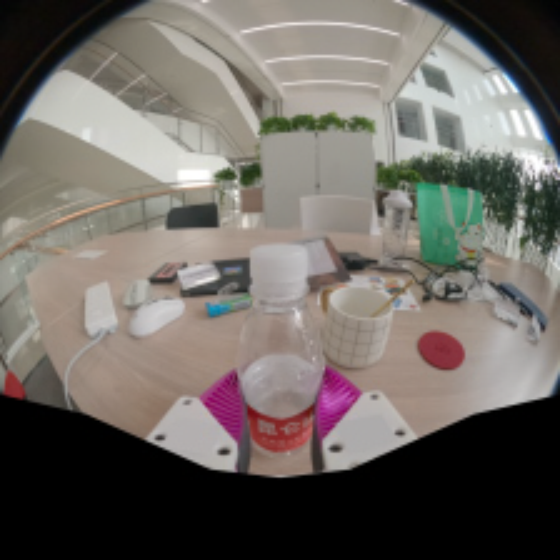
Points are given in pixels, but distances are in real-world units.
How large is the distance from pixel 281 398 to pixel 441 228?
67.8cm

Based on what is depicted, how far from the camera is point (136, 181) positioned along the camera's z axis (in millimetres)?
2731

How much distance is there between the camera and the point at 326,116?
7.660 feet

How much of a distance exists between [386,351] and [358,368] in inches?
2.22

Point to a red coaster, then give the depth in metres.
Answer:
[443, 348], 0.250 metres

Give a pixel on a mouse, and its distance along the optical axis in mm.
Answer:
[158,316], 326 mm

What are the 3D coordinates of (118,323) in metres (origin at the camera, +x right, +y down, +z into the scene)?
(-0.321, 0.089, 0.334)

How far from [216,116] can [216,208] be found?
16.232 feet

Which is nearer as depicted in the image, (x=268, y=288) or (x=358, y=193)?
(x=268, y=288)

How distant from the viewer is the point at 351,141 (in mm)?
2341

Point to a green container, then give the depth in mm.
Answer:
[446, 226], 506 mm

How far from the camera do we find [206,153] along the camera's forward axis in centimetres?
445.2

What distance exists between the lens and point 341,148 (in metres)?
2.420

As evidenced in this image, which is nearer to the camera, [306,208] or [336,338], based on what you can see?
[336,338]

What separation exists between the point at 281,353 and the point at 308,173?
2964 mm

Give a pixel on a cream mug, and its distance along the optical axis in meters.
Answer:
(358, 323), 0.222 meters

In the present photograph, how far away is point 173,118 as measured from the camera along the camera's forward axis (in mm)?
3379

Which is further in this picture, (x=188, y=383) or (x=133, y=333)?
(x=133, y=333)

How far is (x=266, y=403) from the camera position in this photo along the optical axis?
10.5cm

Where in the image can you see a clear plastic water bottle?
(281, 351)

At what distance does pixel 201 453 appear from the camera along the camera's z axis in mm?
54

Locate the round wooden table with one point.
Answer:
(151, 376)

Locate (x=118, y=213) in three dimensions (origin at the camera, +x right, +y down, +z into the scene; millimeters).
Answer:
(-2955, -1177, 3002)
